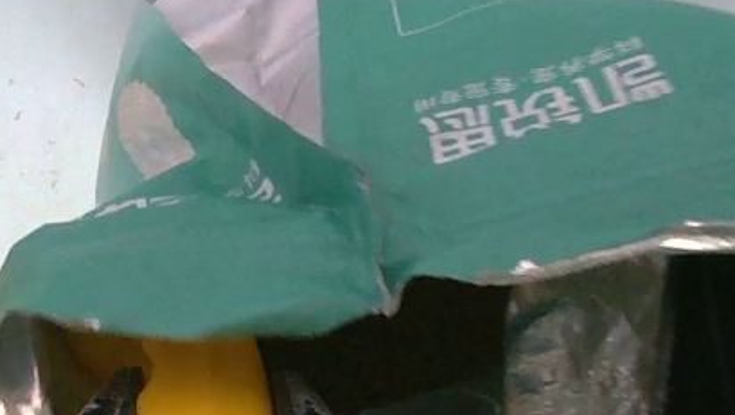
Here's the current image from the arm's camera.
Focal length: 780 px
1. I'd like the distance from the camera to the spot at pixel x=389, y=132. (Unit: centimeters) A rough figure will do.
about 15 cm
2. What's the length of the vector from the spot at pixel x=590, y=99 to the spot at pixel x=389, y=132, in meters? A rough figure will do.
about 0.03 m
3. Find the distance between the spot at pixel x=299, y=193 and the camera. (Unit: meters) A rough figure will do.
about 0.14 m
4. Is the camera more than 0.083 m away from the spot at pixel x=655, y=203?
yes
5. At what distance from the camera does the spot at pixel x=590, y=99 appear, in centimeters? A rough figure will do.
about 14 cm
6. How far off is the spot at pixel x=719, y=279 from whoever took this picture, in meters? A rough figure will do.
about 0.14 m
